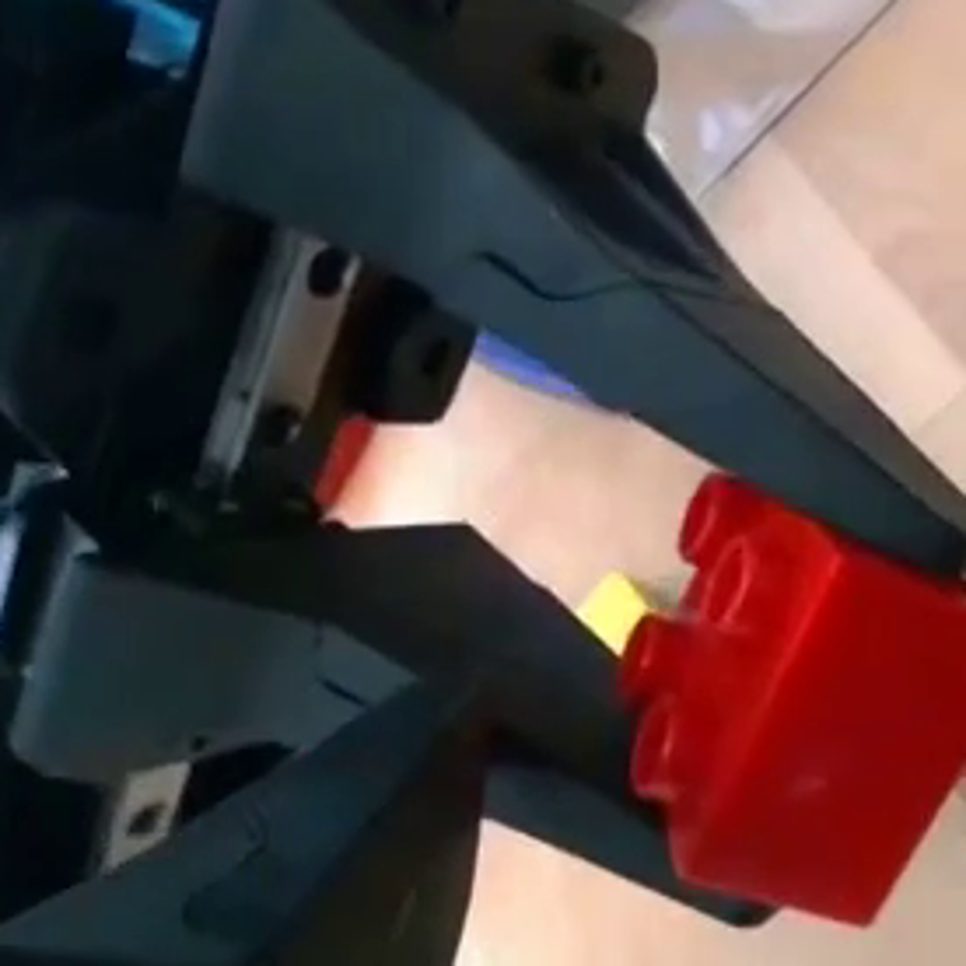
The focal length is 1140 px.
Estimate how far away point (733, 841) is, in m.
0.095
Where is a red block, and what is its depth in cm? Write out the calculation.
Location: (820, 687)
Edges: (721, 887), (873, 553)
Apparent size = sqrt((873 - 721)^2 + (887 - 553)^2) = 367 px
Real size ≈ 3.1 cm
Distance from the camera = focal length * real size / apparent size = 1140 * 3.1 / 367 = 9.6 cm
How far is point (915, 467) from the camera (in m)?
0.097
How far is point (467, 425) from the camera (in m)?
0.398
